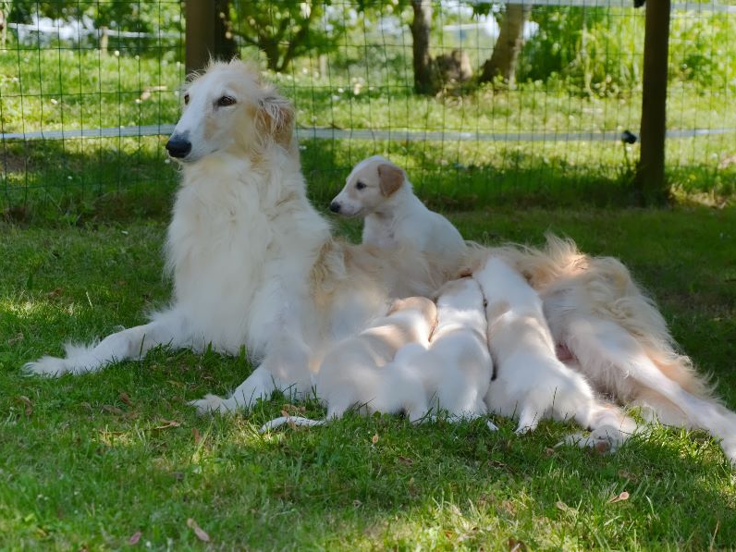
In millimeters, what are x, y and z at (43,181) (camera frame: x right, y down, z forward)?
(-2581, -751, 7653)

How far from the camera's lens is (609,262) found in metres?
5.01

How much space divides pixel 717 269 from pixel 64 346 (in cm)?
459

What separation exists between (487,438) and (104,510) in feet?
4.96

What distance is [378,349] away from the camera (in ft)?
13.4

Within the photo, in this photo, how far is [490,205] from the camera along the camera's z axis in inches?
336

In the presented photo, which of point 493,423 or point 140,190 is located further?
point 140,190

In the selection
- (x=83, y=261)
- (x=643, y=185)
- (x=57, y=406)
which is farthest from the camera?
(x=643, y=185)

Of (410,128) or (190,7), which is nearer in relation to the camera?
(190,7)

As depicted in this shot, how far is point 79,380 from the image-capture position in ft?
13.5

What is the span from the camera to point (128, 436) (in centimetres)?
346

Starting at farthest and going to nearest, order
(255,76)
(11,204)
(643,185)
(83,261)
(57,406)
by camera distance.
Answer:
(643,185), (11,204), (83,261), (255,76), (57,406)

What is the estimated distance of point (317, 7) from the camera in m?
13.3

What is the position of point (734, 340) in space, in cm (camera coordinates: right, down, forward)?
(211, 37, 547)

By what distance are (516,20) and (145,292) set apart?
8.48 metres

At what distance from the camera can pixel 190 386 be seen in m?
4.23

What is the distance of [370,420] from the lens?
3727 millimetres

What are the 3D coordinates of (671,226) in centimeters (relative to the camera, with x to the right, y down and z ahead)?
(254, -42, 793)

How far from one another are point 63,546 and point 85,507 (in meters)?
0.23

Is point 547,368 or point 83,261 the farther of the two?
point 83,261

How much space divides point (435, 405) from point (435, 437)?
0.24 meters

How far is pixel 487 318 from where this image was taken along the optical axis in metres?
4.60

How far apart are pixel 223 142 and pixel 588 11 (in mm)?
10534
